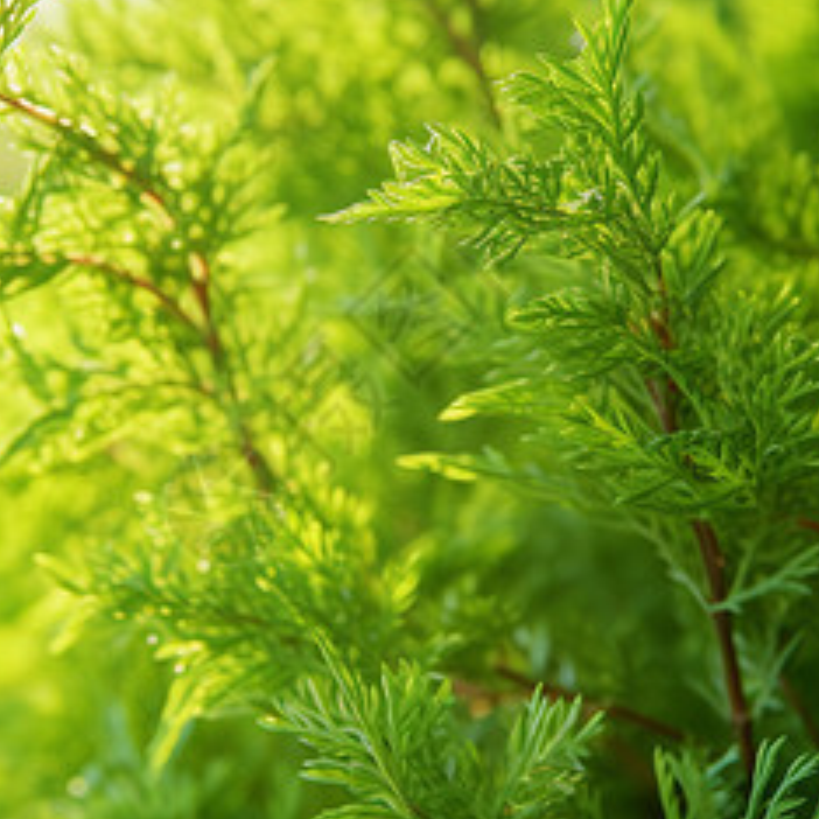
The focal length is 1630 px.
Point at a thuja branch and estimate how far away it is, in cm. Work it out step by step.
Position in the image: (705, 540)
Edges: (656, 260), (754, 771)
Size in pixels = sqrt((754 - 656)**2 + (771 - 260)**2) = 520 px
True size ~ 8.0 cm
Depth = focal length * true size / size in pixels = 1630 * 8.0 / 520 = 25.1 cm
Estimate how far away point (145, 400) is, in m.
0.29
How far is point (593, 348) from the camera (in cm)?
23.8
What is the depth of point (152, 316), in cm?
28.9
